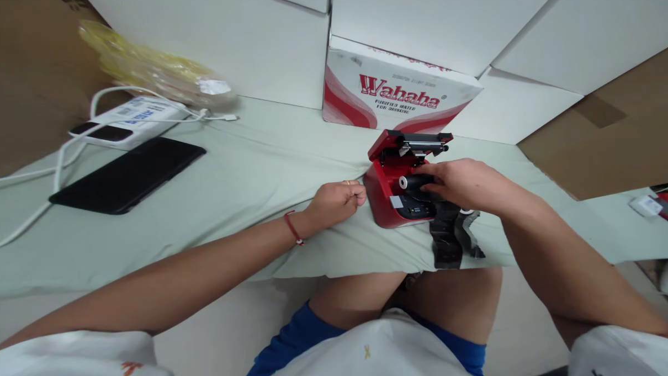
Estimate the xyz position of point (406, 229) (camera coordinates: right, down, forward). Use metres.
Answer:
(0.138, 0.105, 0.313)

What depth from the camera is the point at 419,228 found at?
319mm

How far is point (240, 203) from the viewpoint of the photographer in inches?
12.84

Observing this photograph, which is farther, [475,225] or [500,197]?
[475,225]

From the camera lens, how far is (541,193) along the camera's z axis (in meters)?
0.465

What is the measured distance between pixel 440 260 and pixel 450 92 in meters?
0.462

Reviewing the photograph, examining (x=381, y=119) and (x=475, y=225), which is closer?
(x=475, y=225)

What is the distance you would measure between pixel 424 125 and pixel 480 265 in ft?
1.496

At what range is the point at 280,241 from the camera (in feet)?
0.811

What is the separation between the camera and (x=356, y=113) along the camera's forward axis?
0.426 metres

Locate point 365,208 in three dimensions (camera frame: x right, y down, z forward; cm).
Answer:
(6.1, 5.3, 33.4)

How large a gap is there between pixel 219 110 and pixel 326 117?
0.220 meters

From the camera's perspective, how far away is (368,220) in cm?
31.9

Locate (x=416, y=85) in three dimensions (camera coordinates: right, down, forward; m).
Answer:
(0.170, -0.284, 0.335)

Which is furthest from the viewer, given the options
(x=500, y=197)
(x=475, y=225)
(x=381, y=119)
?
(x=381, y=119)

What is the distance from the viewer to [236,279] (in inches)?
9.45

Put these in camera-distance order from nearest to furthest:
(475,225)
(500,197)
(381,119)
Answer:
1. (500,197)
2. (475,225)
3. (381,119)

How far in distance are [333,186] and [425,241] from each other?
22.2cm

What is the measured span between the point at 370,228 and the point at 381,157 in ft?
0.554

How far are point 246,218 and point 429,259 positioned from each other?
12.64 inches

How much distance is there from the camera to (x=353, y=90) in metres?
0.365

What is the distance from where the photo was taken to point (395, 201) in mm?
239
